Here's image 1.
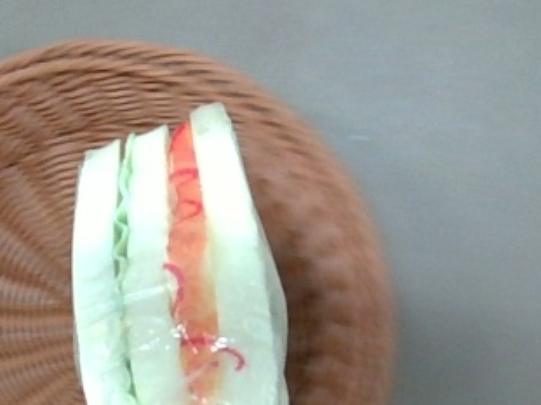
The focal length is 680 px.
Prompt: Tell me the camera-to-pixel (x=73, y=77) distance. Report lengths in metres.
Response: approximately 0.343 meters

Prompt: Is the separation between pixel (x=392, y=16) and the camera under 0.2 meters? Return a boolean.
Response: false

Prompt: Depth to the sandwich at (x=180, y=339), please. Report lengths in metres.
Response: approximately 0.145 meters

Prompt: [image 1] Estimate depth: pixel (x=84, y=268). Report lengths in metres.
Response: approximately 0.159 meters

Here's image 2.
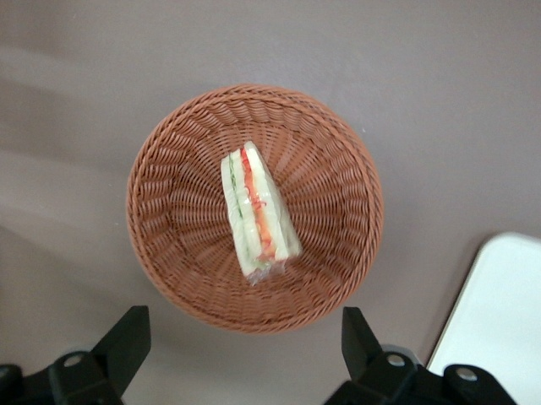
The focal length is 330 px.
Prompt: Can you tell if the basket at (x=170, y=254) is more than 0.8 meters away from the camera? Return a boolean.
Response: false

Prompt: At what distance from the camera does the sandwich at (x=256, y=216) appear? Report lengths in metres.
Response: approximately 0.318 meters

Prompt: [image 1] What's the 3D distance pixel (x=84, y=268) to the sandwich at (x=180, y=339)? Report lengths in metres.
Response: approximately 0.032 meters

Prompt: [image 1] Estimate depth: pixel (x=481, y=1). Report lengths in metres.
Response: approximately 0.371 meters

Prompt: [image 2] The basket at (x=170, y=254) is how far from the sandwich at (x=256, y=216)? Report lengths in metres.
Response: approximately 0.158 meters

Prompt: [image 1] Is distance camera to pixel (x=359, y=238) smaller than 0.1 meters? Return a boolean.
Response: false

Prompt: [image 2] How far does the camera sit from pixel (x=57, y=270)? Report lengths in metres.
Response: approximately 0.456 meters

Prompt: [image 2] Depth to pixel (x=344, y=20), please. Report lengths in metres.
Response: approximately 0.369 meters

